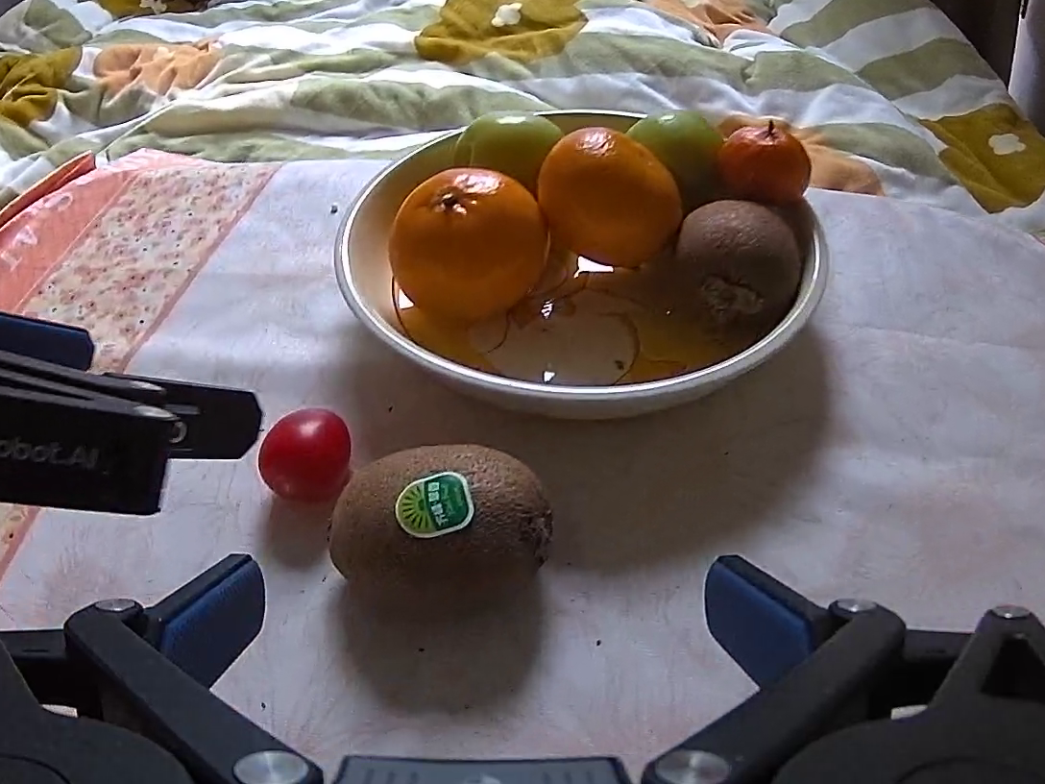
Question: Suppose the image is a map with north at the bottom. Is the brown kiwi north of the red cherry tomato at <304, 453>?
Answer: No.

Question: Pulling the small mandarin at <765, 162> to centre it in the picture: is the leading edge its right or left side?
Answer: Left.

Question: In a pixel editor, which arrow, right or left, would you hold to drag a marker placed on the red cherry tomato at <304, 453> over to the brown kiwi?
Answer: Right.

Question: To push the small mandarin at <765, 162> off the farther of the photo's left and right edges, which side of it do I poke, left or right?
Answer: Right.

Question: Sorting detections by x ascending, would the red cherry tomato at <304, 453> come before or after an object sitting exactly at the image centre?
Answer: Before.

